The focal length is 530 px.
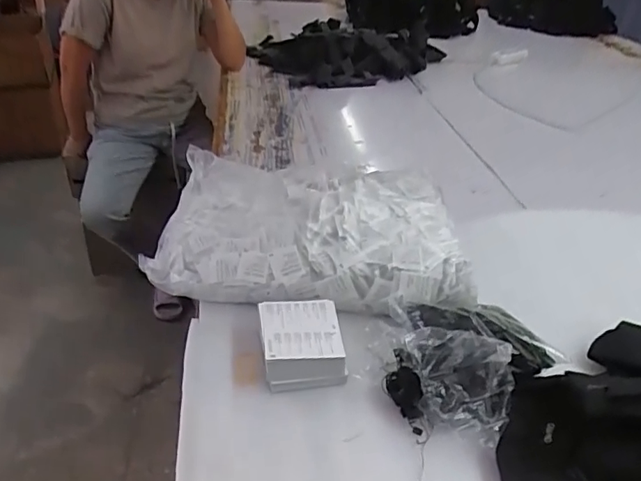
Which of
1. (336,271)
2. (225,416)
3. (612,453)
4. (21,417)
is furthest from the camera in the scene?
(21,417)

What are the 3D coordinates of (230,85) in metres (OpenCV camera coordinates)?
(-0.277, -0.476, 1.624)

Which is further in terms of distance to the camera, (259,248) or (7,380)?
(7,380)

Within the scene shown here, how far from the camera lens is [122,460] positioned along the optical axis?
1466mm

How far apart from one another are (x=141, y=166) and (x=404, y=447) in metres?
1.36

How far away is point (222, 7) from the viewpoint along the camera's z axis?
1.41 metres

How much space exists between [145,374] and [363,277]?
1.16 metres

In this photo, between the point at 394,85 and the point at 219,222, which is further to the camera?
the point at 394,85

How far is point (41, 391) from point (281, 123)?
1129 mm

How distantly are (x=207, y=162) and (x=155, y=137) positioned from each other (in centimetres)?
81.0

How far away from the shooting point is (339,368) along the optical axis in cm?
60.7

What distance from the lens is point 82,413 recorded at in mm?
1581

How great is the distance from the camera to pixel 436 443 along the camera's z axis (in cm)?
55.2

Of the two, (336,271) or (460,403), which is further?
(336,271)

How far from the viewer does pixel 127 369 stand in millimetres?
1634

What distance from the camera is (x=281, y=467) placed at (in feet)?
1.73

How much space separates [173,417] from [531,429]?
113.8 cm

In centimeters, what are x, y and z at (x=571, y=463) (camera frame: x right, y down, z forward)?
(24.3, 21.6, 52.0)

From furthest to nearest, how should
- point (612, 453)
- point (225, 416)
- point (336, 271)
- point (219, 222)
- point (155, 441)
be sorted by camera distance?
point (155, 441) → point (219, 222) → point (336, 271) → point (225, 416) → point (612, 453)

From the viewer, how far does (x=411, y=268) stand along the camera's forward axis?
2.276 feet

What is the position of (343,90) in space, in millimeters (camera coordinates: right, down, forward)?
(69, -446, 1588)

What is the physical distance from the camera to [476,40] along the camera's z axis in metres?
2.45

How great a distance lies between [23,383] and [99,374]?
27.3 centimetres
